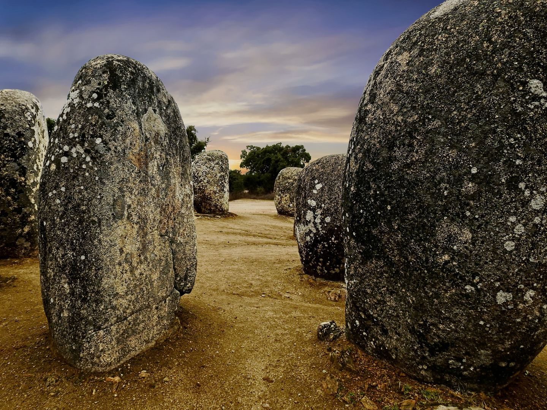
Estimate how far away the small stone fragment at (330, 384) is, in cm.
223.2
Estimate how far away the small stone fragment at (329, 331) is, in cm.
283.6
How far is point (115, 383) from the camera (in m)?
2.350
